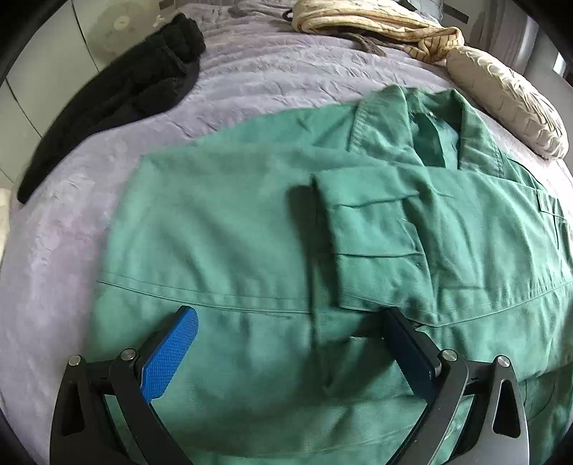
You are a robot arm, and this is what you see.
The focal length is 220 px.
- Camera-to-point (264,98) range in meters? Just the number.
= 0.212
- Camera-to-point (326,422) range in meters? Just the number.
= 0.082
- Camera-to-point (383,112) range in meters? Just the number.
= 0.141
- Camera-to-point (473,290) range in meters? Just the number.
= 0.100
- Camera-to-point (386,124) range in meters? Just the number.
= 0.138
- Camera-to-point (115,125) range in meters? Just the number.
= 0.177
